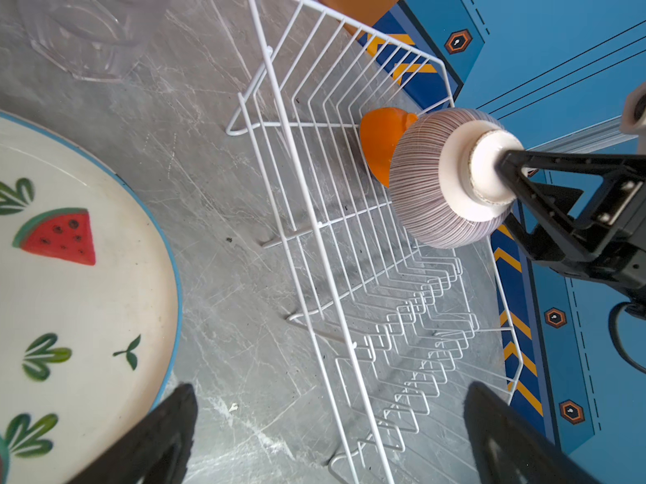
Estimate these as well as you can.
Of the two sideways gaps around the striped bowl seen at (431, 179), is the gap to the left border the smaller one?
no
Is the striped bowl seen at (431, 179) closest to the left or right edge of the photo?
right
